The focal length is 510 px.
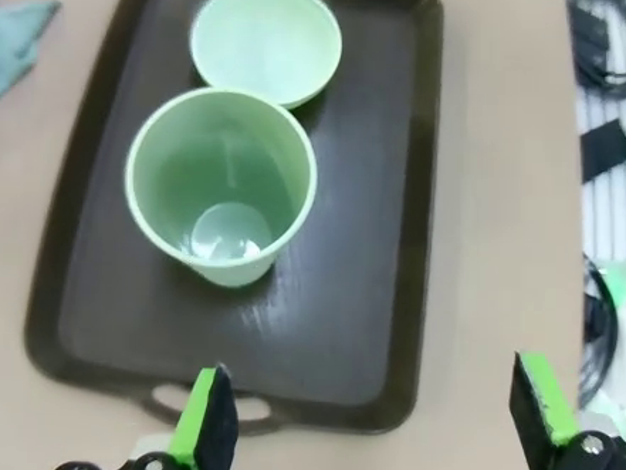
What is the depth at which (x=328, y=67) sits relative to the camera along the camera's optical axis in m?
0.371

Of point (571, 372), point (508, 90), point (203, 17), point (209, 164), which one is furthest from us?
point (508, 90)

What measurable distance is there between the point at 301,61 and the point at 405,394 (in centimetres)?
26.4

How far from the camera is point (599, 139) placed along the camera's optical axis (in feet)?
2.003

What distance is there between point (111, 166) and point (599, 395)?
553 millimetres

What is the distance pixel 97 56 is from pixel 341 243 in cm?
24.9

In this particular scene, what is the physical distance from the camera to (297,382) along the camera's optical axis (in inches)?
14.49

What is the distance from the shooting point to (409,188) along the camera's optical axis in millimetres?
408

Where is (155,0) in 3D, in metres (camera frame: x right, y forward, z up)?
(-0.147, 0.424, 0.211)

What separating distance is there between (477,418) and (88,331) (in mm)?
306

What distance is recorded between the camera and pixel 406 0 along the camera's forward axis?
0.445 metres

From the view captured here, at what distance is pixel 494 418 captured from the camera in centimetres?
38.2

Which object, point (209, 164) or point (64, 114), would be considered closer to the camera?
point (209, 164)

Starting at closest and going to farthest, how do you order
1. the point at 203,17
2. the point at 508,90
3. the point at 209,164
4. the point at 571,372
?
the point at 209,164, the point at 203,17, the point at 571,372, the point at 508,90

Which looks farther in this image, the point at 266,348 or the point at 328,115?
the point at 328,115

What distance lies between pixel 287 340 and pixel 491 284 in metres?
0.173

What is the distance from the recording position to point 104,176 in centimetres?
38.4

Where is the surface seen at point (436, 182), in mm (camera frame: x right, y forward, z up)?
(103, 422, 43)

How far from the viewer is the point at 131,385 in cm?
34.1

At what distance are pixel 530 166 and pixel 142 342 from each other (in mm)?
360

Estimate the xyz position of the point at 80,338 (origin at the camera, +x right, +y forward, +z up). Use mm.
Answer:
(-174, 355, -79)

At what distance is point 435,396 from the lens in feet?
1.248

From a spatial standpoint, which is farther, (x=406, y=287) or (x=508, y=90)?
(x=508, y=90)
